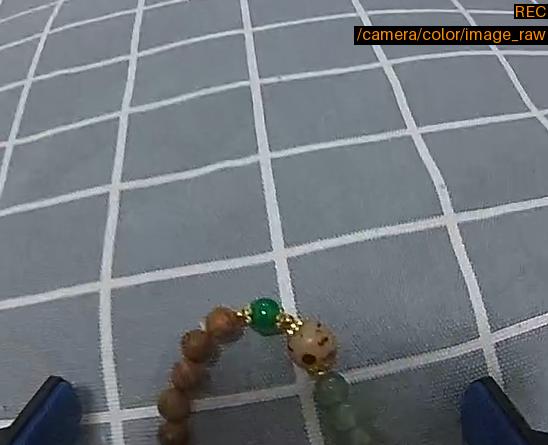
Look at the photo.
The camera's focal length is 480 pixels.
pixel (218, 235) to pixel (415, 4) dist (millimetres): 149
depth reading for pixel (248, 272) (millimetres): 131
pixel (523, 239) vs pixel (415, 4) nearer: pixel (523, 239)
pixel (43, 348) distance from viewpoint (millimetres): 122
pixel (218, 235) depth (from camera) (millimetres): 138
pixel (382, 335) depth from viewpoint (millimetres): 119
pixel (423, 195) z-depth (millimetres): 139
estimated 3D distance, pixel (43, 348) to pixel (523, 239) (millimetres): 142
